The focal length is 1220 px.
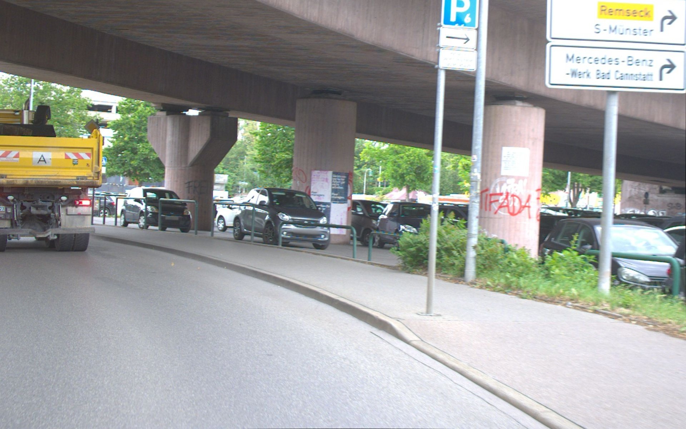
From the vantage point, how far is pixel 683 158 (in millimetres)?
55003

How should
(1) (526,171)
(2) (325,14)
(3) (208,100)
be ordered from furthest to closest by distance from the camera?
(3) (208,100) → (1) (526,171) → (2) (325,14)

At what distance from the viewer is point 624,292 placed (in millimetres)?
15831

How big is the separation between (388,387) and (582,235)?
340 inches

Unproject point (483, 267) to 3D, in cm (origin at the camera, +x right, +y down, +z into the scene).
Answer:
(228, 91, 1947)

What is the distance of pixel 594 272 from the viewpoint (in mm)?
17650

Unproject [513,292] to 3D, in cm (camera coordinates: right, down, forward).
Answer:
(251, 119, 1774)

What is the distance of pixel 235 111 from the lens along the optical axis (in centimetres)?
4868

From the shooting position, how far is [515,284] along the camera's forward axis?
708 inches

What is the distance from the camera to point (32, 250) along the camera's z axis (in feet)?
89.5

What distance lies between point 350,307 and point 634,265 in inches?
210

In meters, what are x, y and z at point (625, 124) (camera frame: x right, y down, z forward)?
(9.80, -2.92, 42.20)

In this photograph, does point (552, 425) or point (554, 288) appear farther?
point (554, 288)

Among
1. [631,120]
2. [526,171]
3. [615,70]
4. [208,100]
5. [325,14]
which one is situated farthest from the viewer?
[208,100]

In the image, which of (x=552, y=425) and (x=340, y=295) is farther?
(x=340, y=295)

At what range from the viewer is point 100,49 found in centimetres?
4292

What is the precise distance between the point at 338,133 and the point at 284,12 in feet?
43.4

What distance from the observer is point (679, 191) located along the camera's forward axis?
73751 mm

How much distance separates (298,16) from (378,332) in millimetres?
14861

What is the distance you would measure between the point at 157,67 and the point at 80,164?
1959 centimetres

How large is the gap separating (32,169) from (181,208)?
1531 centimetres

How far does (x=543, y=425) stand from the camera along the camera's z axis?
795 cm

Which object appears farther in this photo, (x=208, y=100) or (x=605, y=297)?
(x=208, y=100)
